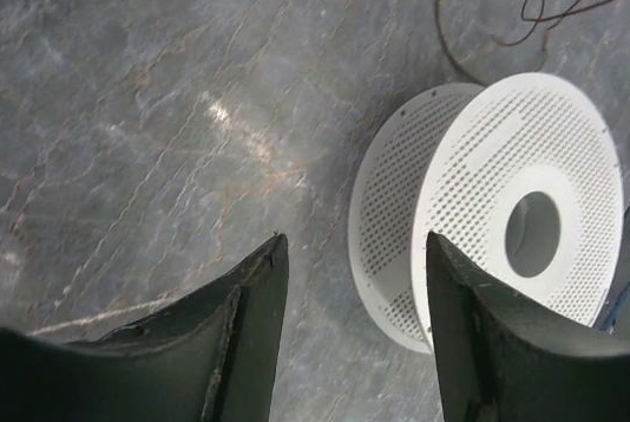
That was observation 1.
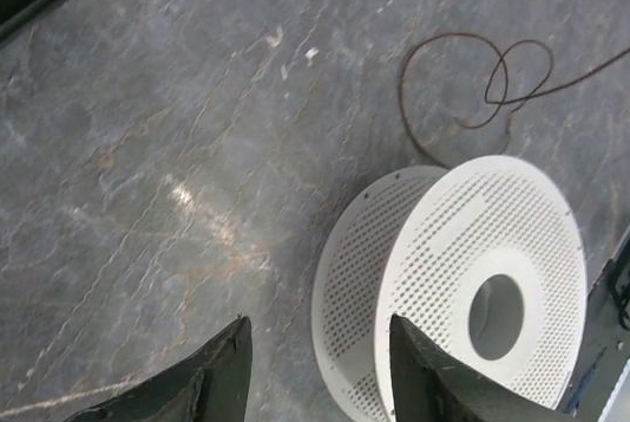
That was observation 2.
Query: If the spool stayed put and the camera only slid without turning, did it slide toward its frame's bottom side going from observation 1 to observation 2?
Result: no
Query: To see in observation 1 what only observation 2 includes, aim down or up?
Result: up
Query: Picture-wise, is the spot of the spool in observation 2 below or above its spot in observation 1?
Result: below
